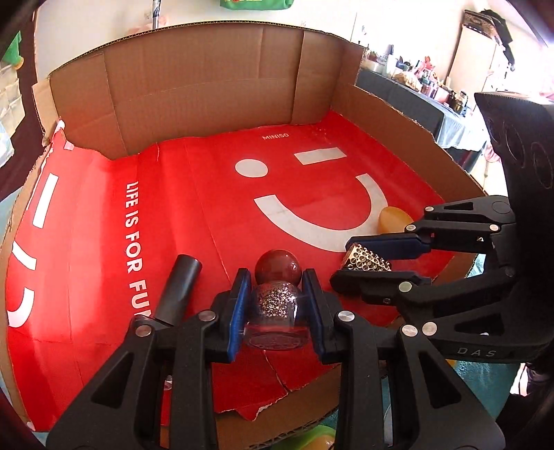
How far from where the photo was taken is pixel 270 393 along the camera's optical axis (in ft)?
0.27

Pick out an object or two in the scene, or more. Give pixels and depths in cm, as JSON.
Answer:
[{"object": "black tube", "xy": [180, 287], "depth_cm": 10.4}, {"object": "red-lined cardboard tray", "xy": [207, 86], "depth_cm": 18.7}]

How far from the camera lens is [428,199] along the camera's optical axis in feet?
0.59

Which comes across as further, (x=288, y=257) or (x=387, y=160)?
(x=387, y=160)

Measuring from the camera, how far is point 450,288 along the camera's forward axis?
0.232ft

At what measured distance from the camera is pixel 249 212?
163 mm

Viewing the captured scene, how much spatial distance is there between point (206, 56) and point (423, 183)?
0.26 meters

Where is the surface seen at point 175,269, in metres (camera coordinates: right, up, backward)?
(-0.056, -0.027, -0.109)

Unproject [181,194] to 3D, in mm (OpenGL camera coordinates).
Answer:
(-78, 22, -165)

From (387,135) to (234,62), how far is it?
18.9cm

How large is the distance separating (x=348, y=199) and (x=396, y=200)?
0.199ft

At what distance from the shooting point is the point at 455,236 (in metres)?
0.10

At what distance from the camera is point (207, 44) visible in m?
0.15

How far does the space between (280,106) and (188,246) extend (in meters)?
0.20

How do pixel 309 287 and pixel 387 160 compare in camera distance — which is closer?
pixel 309 287

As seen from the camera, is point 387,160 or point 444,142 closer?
point 387,160

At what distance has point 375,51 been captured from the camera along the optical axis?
920 mm

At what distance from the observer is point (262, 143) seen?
0.774ft
